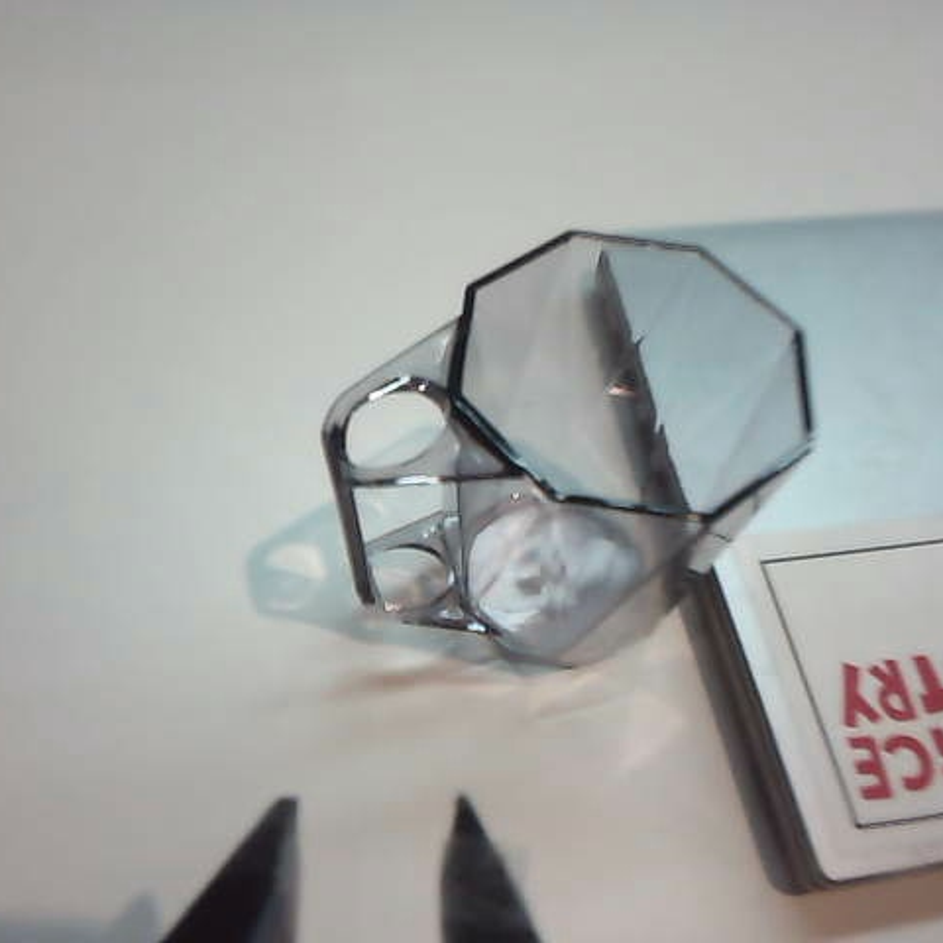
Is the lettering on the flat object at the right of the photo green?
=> No, the lettering on that object is red.
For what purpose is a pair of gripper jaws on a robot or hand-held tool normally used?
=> Gripper jaws are normally used to grasp and hold objects.
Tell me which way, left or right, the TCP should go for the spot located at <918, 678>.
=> Right.
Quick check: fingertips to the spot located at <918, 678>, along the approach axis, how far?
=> 12.6cm.
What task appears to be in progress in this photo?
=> The gripper appears to be approaching the transparent container with a handle, possibly in order to grasp it.
